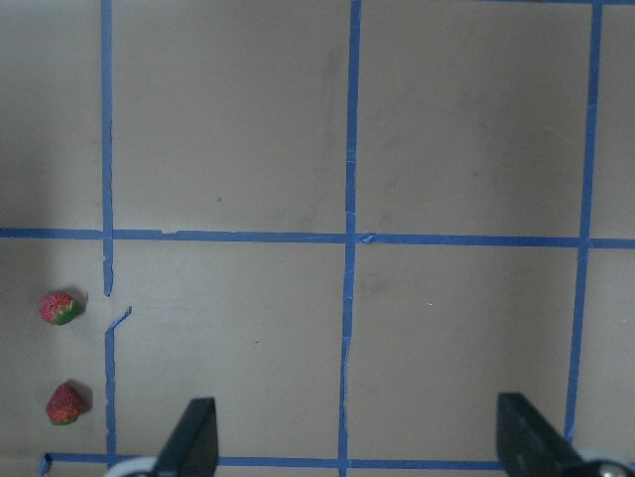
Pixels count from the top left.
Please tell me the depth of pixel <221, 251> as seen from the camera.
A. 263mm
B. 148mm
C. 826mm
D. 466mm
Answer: D. 466mm
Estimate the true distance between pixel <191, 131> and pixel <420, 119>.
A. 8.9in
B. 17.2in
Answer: A. 8.9in
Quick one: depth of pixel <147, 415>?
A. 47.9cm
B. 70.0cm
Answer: A. 47.9cm
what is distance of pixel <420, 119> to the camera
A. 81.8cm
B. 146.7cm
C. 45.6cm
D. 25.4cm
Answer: C. 45.6cm
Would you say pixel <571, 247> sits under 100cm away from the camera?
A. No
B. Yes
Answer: B. Yes
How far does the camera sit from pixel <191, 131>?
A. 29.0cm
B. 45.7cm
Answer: B. 45.7cm
